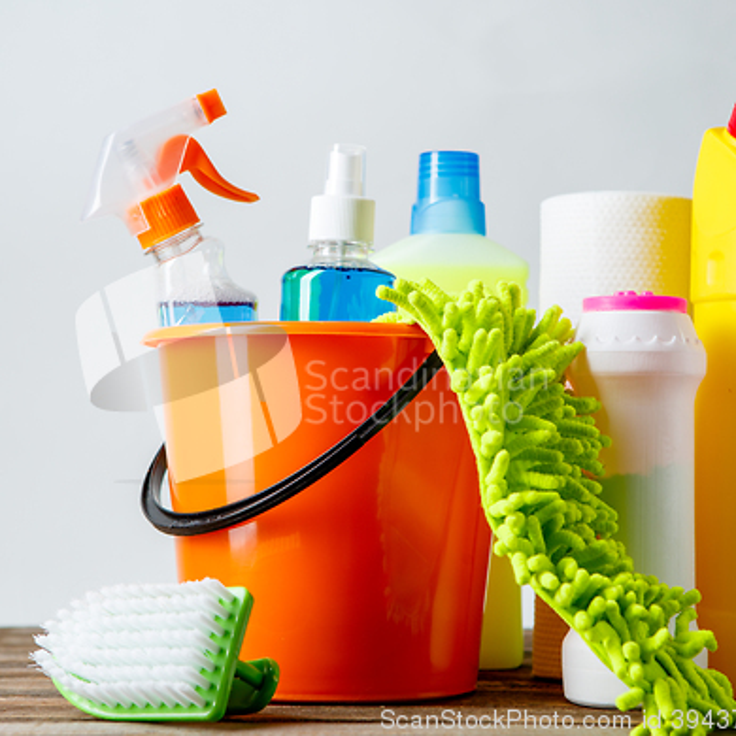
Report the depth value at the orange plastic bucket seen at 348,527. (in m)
Around 0.804 meters.

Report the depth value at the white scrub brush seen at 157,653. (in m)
Around 0.746 meters.

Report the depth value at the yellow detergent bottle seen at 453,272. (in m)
Around 0.918 meters.

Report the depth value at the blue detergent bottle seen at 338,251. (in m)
Around 0.885 meters.

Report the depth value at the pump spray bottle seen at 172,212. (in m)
Around 0.869 meters.

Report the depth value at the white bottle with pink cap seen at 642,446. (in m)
Around 0.796 meters.

